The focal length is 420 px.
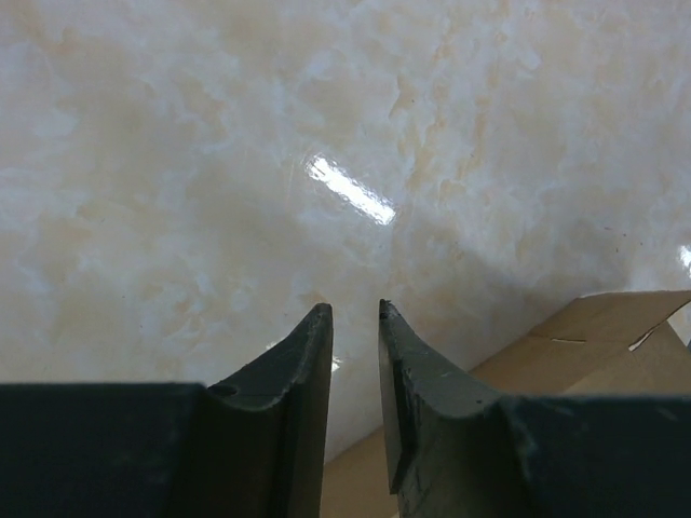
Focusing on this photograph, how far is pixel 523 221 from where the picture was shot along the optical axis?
29.0cm

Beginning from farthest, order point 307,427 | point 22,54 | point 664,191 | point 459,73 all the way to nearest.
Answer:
point 664,191 → point 459,73 → point 22,54 → point 307,427

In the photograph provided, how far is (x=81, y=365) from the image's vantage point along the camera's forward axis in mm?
221

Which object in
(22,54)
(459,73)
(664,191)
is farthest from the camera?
(664,191)

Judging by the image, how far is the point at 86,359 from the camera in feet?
0.728

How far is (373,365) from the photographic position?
0.265 metres

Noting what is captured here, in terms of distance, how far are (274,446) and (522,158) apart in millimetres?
283

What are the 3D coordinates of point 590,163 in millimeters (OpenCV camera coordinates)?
(174, -70, 304)

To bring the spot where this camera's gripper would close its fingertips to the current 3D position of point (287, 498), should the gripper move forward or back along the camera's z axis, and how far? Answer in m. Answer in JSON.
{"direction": "back", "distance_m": 0.085}

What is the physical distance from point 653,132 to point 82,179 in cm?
38.9

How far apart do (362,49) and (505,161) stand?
11.9 centimetres

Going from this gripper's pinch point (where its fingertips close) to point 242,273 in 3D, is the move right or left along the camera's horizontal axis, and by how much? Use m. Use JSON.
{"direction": "left", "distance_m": 0.063}

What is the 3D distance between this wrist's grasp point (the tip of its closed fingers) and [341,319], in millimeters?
111

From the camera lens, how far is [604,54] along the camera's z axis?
0.303 meters

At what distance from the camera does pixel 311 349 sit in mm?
100

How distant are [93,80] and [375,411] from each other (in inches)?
9.71

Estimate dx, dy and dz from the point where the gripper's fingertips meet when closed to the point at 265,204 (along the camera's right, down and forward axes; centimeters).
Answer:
(-5.1, -5.1, 9.4)

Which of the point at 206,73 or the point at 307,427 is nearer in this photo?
the point at 307,427

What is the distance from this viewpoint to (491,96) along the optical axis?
0.918 ft

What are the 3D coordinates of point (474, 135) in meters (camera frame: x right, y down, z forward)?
(0.081, -0.082, 0.278)

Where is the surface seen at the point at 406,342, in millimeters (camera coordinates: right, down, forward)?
(14, 21, 105)

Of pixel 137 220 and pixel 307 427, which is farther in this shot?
pixel 137 220

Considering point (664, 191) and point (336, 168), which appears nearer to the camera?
point (336, 168)

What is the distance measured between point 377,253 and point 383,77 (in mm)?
109

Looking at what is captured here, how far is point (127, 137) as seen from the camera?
0.731 ft

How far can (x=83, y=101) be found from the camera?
0.217 meters

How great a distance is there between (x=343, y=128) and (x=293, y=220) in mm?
64
